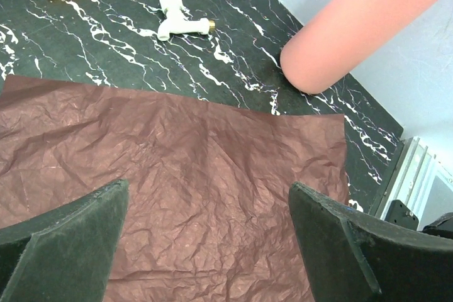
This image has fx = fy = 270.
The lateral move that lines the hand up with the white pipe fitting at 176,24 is 5.8cm to the left.
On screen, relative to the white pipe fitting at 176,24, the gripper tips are lower.
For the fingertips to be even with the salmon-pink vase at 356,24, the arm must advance 32.3cm.
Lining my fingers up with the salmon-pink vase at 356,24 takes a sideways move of 21.9cm to the right.
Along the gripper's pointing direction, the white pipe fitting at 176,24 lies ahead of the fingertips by 38.3cm.
